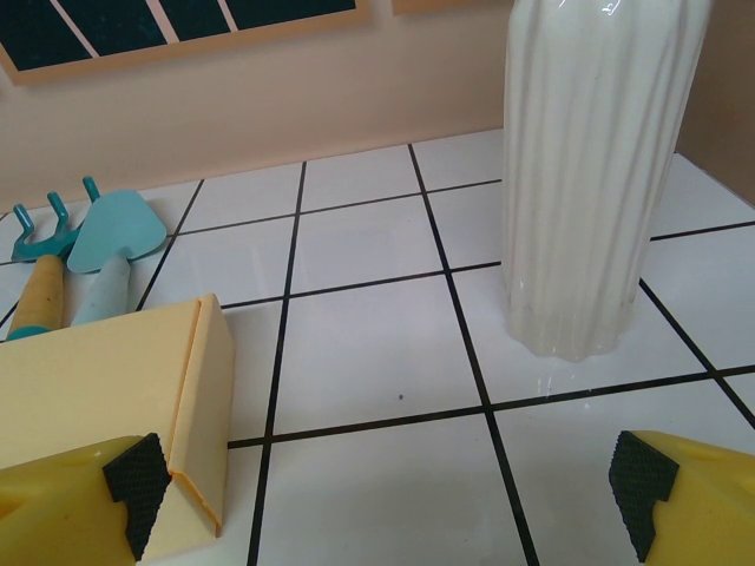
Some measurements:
**You're looking through the wrist camera. How would you move to aim straight at the vase located at x=602, y=71?**
6.5 cm right / 6.9 cm up

**How far forward is the vase located at x=602, y=71, measured from the fingertips along where the gripper points?**
About 8.5 cm

**The yellow box located at x=145, y=372: left or right of the hand?**
Left

